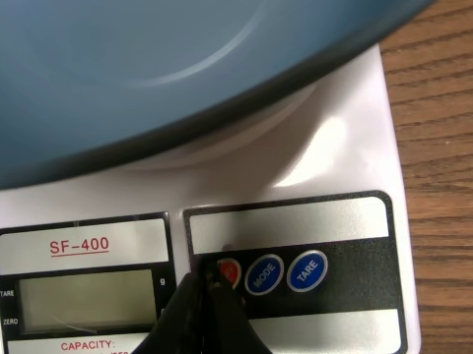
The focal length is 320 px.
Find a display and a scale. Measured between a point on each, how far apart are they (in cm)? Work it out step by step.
Display: pixel (85, 303), depth ≈ 11.4 cm
Scale: pixel (271, 200), depth ≈ 10.8 cm
Offset in the image plane ≈ 7.5 cm
Depth offset = 11.4 − 10.8 = 0.6 cm
Straight-line distance = √(offset in the image plane² + depth offset²) = √(7.5² + 0.6²) = 7.5 cm
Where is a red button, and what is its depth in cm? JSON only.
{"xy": [230, 266], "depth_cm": 10.9}
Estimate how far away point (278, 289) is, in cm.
10.7
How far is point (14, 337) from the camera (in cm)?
11.7
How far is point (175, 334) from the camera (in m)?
0.060
